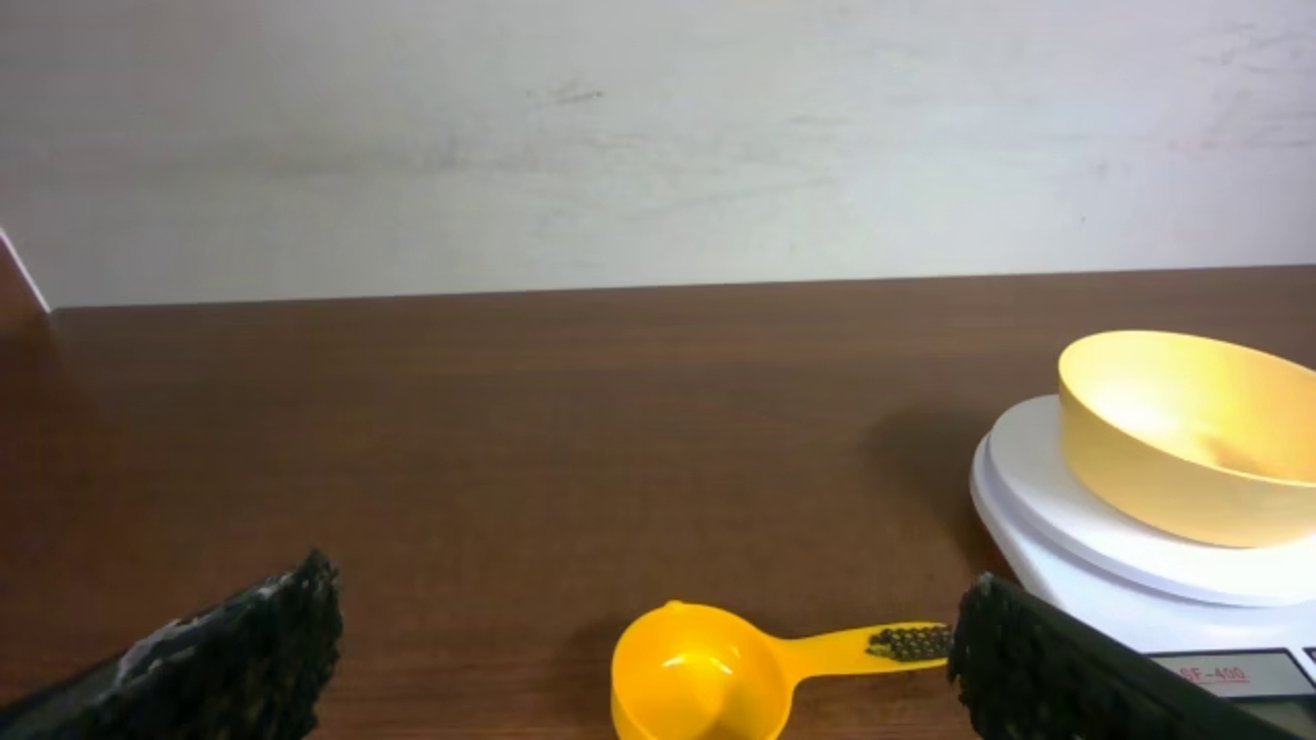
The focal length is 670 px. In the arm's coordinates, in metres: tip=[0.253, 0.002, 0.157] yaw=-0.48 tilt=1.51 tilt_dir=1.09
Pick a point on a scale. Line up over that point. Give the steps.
Scale: at (1203, 605)
Where the gripper would land: below the picture
Offset right in the picture ~ 0.215 m
Offset up in the picture ~ 0.118 m
Picture right, in the arm's axes = (cos(yaw), sin(yaw)) = (cos(-0.48), sin(-0.48)) = (0.887, -0.462)
Picture up, in the arm's axes = (-sin(yaw), cos(yaw)) = (0.462, 0.887)
Move = offset right * picture right + offset up * picture up = 0.215 * (0.887, -0.462) + 0.118 * (0.462, 0.887) = (0.245, 0.005) m
New position = tip + move = (0.253, 0.002) + (0.245, 0.005) = (0.498, 0.007) m
Distance to move = sqrt(0.245**2 + 0.005**2) = 0.245 m
Already lined up (within 0.02 m)? 0.245 >= 0.02, so no
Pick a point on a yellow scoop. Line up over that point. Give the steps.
Yellow scoop: at (710, 675)
Where the gripper would land: below the picture
Offset right in the picture ~ 0.014 m
Offset up in the picture ~ 0.101 m
Picture right, in the arm's axes = (cos(yaw), sin(yaw)) = (cos(-0.48), sin(-0.48)) = (0.887, -0.462)
Picture up, in the arm's axes = (-sin(yaw), cos(yaw)) = (0.462, 0.887)
Move = offset right * picture right + offset up * picture up = 0.014 * (0.887, -0.462) + 0.101 * (0.462, 0.887) = (0.059, 0.083) m
New position = tip + move = (0.253, 0.002) + (0.059, 0.083) = (0.312, 0.085) m
Distance to move = sqrt(0.059**2 + 0.083**2) = 0.102 m
Already lined up (within 0.02 m)? 0.102 >= 0.02, so no
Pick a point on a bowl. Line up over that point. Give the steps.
Bowl: at (1185, 408)
Where the gripper would land: below the picture
Offset right in the picture ~ 0.264 m
Offset up in the picture ~ 0.216 m
Picture right, in the arm's axes = (cos(yaw), sin(yaw)) = (cos(-0.48), sin(-0.48)) = (0.887, -0.462)
Picture up, in the arm's axes = (-sin(yaw), cos(yaw)) = (0.462, 0.887)
Move = offset right * picture right + offset up * picture up = 0.264 * (0.887, -0.462) + 0.216 * (0.462, 0.887) = (0.334, 0.070) m
New position = tip + move = (0.253, 0.002) + (0.334, 0.070) = (0.587, 0.072) m
Distance to move = sqrt(0.334**2 + 0.070**2) = 0.341 m
Already lined up (within 0.02 m)? 0.341 >= 0.02, so no
